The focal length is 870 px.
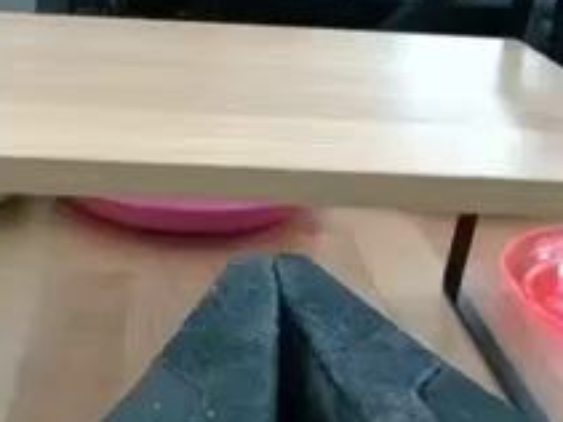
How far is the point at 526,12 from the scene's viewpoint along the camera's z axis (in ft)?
2.784

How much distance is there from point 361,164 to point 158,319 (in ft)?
0.715

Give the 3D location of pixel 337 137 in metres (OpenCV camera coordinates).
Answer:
(0.018, -0.025, 0.290)

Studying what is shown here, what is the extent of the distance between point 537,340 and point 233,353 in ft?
1.391

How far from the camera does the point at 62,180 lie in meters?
0.250

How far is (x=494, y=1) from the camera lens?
863 mm

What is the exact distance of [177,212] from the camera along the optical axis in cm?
54.0

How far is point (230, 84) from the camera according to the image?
337 mm

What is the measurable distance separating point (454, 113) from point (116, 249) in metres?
0.259

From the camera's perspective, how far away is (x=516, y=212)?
0.893 feet

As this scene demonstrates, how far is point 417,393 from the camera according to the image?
0.072 m

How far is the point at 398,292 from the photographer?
0.506 meters

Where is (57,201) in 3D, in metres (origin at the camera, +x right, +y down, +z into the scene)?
(-0.153, -0.007, 0.577)

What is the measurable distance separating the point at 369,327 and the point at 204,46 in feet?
1.045

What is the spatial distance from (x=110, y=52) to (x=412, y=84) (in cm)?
12.9

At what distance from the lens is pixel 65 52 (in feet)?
1.192

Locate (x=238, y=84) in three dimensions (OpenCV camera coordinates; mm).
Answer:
(-18, -50, 339)

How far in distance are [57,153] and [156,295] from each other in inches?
9.14
